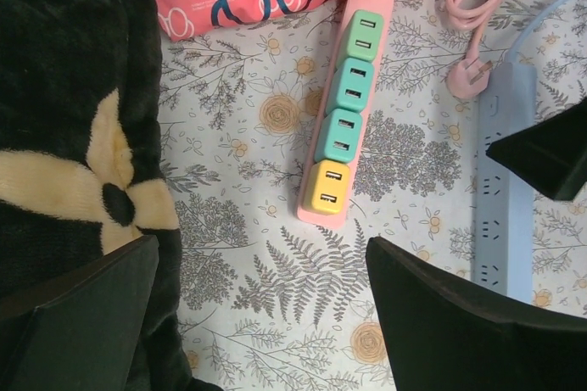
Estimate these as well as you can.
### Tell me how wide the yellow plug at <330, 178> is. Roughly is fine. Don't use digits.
three centimetres

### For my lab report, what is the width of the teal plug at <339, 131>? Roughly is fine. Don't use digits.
three centimetres

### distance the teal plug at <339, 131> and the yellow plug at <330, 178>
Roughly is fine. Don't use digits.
four centimetres

